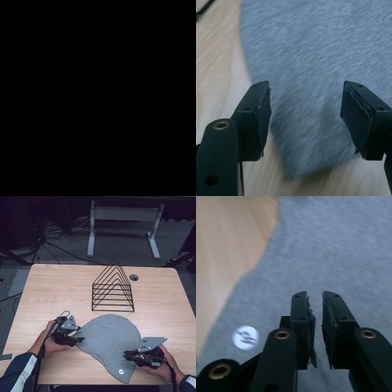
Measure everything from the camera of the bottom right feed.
Query: Is the small white round label at pixel (244, 337) small enough across to fit a 40 mm opening? Return JSON.
Result: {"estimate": true}
Query: Distance from camera: which is greater, the small white round label at pixel (244, 337) or the cloth at pixel (381, 257)? Return JSON.
Result: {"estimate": "cloth"}
